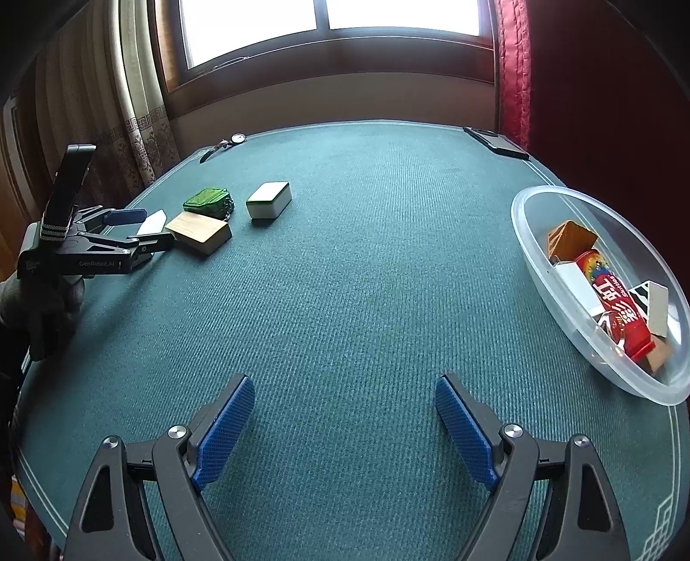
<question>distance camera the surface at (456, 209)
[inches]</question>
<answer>8.6 inches.</answer>
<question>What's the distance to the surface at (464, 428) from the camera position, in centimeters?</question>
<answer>8.2 centimeters.</answer>
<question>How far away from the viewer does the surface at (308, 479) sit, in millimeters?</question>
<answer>98 millimeters.</answer>
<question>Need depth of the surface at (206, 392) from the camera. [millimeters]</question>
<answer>127 millimeters.</answer>
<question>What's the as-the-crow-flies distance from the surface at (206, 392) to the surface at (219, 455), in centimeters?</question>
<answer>6.5 centimeters.</answer>
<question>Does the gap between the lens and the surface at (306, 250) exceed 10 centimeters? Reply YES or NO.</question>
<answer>YES.</answer>
